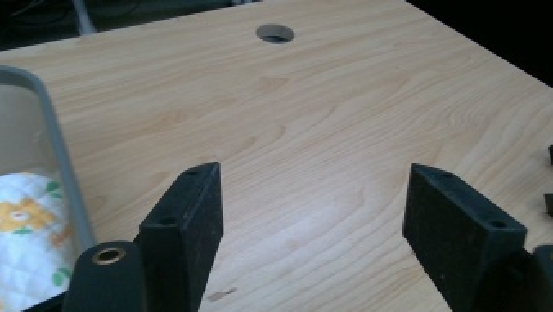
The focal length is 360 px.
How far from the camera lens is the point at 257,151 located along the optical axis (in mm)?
318

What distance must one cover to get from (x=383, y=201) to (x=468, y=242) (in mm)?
227

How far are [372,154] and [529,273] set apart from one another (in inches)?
10.62

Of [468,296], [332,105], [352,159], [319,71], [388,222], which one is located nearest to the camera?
[468,296]

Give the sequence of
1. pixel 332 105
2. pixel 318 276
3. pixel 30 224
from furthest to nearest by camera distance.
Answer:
pixel 332 105
pixel 318 276
pixel 30 224

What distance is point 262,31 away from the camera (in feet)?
1.51

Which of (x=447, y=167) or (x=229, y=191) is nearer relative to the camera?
(x=229, y=191)

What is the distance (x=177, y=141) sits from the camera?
0.32 metres

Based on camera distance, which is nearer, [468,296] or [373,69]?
[468,296]

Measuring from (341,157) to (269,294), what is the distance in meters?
0.14

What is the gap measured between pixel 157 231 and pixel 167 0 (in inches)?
80.08

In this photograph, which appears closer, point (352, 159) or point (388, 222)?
point (388, 222)

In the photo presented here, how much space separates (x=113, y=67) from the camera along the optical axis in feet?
1.23

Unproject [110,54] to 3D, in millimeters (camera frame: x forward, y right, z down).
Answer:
(391, -181, -110)

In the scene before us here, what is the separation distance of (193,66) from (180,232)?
35.1 centimetres

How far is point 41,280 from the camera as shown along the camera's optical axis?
0.605 feet

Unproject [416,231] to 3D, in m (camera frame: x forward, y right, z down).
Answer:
(0.096, 0.038, 0.021)

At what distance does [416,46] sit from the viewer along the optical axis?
0.48m

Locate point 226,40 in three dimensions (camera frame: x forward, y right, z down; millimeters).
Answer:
(437, -60, -141)

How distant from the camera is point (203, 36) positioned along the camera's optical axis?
436 mm

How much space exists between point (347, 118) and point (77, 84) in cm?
27.0

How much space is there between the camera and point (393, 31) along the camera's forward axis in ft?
1.62

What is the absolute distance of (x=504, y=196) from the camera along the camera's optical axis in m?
0.31
